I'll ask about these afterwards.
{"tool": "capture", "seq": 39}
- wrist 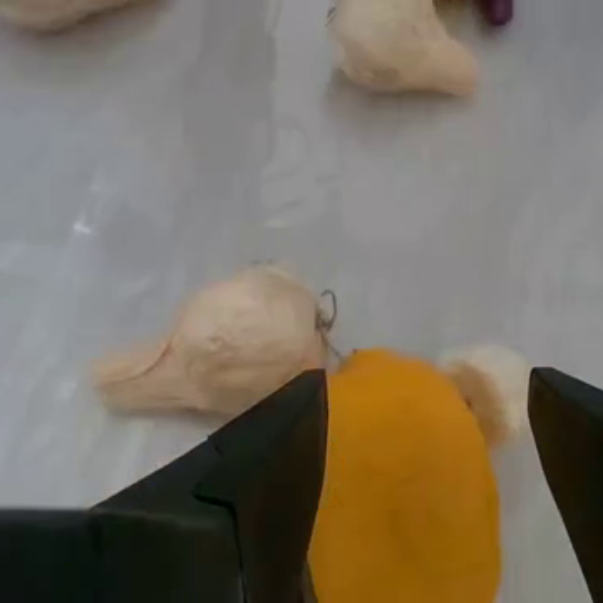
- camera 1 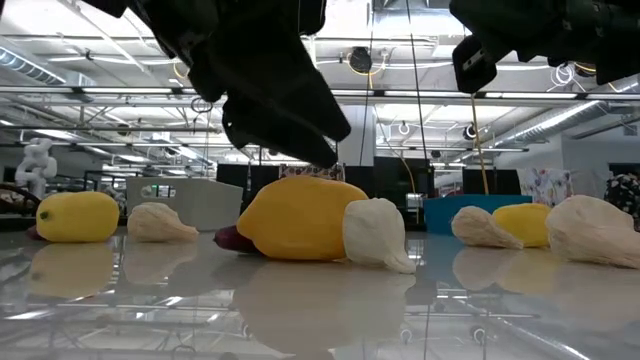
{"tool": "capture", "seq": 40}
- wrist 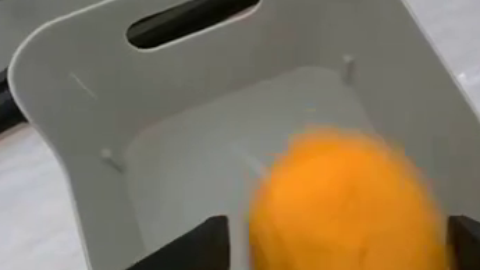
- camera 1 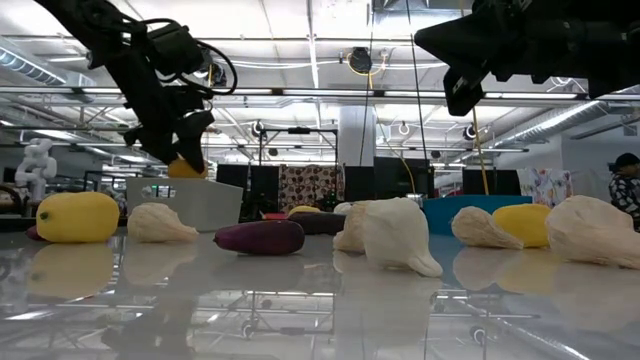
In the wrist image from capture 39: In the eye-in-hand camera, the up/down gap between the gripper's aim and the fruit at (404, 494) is 3.7 cm down.
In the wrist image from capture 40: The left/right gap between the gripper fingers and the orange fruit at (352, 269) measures 0.3 cm to the right.
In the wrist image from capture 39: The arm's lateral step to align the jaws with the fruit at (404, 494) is 0.3 cm to the left.
